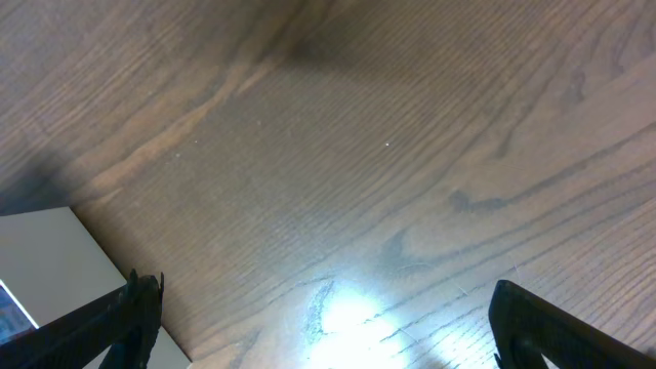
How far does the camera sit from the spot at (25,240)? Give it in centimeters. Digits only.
25.6
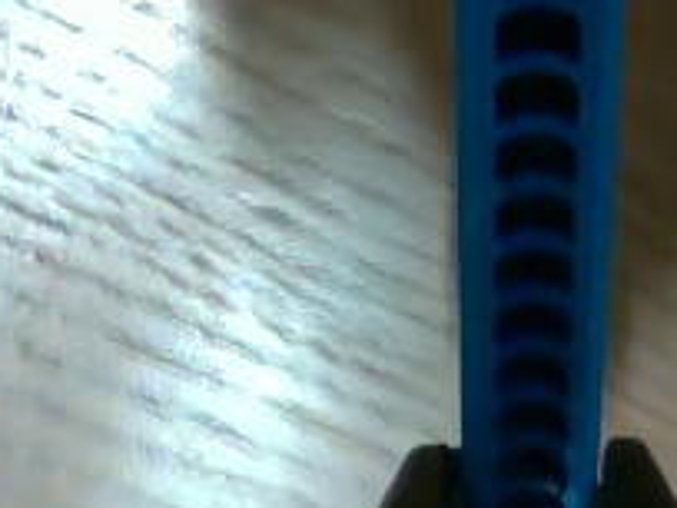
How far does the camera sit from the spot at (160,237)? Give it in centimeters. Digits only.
10.4
